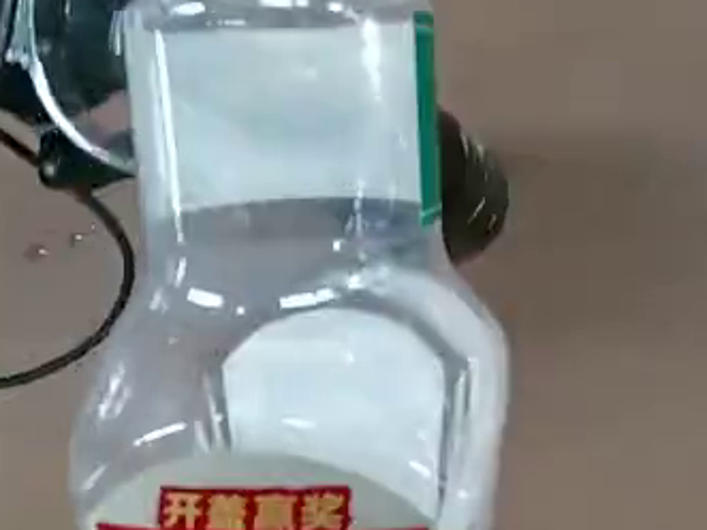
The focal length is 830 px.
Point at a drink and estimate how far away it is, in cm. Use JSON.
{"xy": [278, 430], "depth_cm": 9.7}
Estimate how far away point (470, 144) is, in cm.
52.9
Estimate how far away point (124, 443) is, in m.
0.098
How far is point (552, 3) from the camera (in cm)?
60.4
